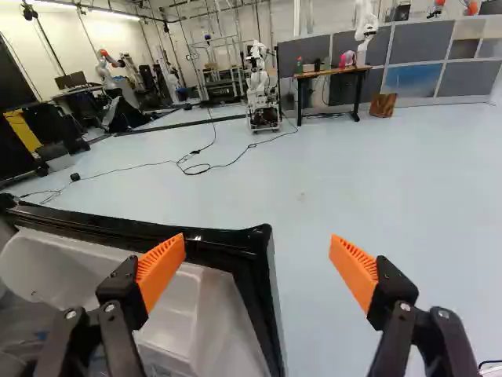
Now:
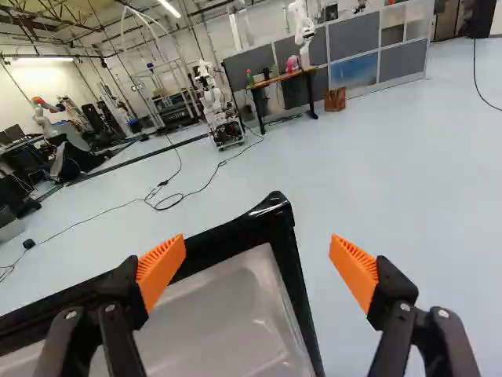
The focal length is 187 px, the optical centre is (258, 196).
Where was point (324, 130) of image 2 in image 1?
[362, 134]
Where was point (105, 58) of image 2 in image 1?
[168, 23]
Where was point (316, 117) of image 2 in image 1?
[357, 119]
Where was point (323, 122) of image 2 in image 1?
[364, 126]
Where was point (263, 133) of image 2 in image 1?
[299, 124]
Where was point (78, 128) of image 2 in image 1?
[133, 86]
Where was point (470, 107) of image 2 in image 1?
out of view
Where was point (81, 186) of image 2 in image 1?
[126, 139]
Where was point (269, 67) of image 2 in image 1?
[321, 59]
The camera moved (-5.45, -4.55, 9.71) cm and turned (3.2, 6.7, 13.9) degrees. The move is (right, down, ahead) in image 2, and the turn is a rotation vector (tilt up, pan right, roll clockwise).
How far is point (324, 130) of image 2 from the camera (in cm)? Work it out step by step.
Same point in image 1: (362, 134)
Lens distortion: small
Corrected for the turn = (362, 134) rotated by (-3.2, -6.7, -13.9) degrees = (318, 129)
Disparity in x = 318 - 324 = -6 px, too small to triangulate
Depth ~ 257.5 cm
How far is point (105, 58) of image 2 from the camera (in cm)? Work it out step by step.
Same point in image 1: (168, 23)
Lens distortion: too large to triangulate
Depth ~ 640.9 cm
